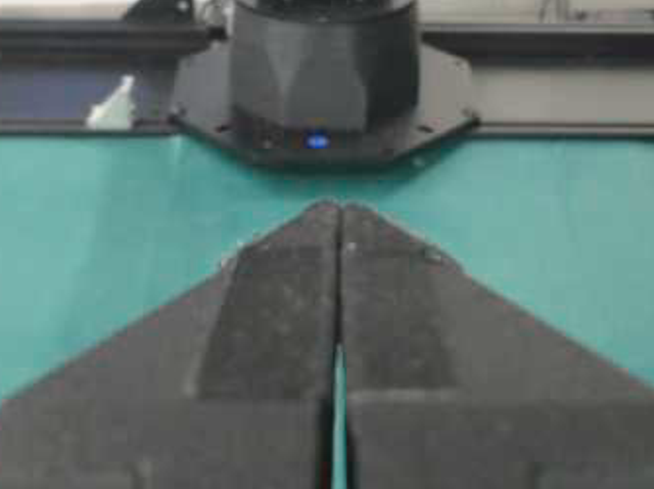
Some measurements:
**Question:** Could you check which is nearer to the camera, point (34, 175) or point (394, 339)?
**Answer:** point (394, 339)

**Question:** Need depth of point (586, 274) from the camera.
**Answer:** 69.3 centimetres

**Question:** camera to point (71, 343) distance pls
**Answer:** 63.4 centimetres

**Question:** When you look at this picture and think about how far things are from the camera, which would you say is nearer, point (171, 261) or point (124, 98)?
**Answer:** point (171, 261)

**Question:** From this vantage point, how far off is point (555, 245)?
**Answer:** 71.8 centimetres

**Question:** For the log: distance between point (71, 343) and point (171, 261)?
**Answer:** 8.6 centimetres

